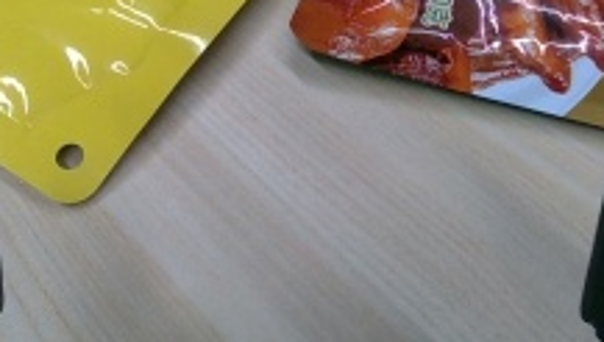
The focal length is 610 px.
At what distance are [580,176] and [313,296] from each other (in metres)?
0.07

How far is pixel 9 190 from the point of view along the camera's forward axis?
141mm

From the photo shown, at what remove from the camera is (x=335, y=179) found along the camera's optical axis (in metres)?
0.15

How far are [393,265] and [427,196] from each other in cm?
2.0

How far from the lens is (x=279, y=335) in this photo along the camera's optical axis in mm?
129

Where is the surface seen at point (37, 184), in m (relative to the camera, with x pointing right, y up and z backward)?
(-0.064, -0.003, -0.139)

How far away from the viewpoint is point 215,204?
0.14 m

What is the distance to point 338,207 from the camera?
0.471ft

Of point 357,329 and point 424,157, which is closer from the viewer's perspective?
point 357,329

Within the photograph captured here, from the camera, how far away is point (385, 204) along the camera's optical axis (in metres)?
0.14

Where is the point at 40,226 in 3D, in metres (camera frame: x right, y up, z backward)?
(-0.062, -0.013, -0.137)

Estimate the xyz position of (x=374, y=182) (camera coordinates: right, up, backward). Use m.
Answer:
(0.017, -0.003, -0.147)

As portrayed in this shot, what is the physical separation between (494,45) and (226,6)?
0.233ft

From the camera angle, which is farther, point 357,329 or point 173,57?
point 173,57

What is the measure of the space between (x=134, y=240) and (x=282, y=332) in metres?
0.04

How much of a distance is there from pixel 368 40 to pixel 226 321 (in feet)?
0.26

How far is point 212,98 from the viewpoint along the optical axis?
0.16 m

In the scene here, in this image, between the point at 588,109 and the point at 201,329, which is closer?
the point at 201,329

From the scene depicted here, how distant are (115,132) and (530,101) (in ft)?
0.34

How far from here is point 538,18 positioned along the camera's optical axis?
0.542 feet

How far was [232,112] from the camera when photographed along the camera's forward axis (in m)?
0.15
